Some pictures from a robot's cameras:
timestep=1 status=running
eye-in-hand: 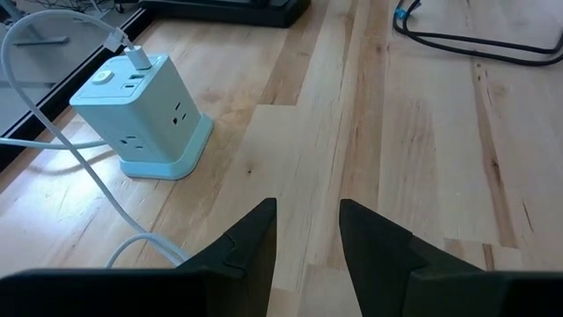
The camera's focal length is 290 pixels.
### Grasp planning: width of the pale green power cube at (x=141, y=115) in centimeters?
8.4

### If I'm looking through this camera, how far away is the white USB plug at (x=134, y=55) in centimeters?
22.3

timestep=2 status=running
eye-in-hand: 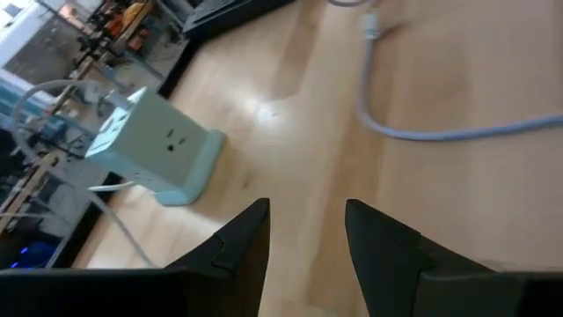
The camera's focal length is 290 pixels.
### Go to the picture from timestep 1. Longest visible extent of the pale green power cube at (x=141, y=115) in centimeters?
11.8

